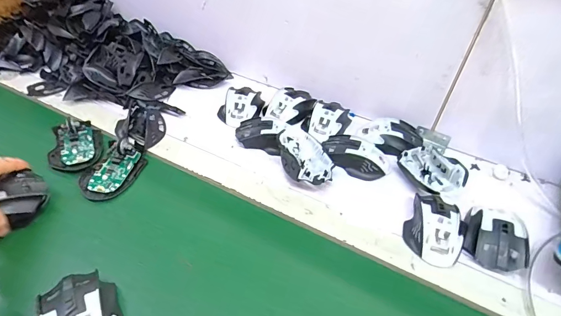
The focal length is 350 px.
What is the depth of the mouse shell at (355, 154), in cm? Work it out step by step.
Endpoints: (329, 137), (384, 176)
Physical size ≈ 11.0 cm
Size in the image = √((384 − 329)² + (176 − 137)²) = 67 px
Distance = focal length × physical size / size in the image = 350 × 11.0 / 67 = 57.5 cm
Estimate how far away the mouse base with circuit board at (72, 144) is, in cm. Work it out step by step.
Endpoints: (47, 153), (102, 153)
Physical size ≈ 8.6 cm
Size in the image = 102 − 47 = 55 px
Distance = focal length × physical size / size in the image = 350 × 8.6 / 55 = 54.7 cm
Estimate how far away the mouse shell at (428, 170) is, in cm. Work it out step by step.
Endpoints: (400, 153), (464, 186)
Physical size ≈ 11.1 cm
Size in the image = √((464 − 400)² + (186 − 153)²) = 72 px
Distance = focal length × physical size / size in the image = 350 × 11.1 / 72 = 54.0 cm
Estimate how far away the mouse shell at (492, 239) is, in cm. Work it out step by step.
Endpoints: (463, 240), (529, 240)
Physical size ≈ 8.6 cm
Size in the image = 529 − 463 = 66 px
Distance = focal length × physical size / size in the image = 350 × 8.6 / 66 = 45.6 cm
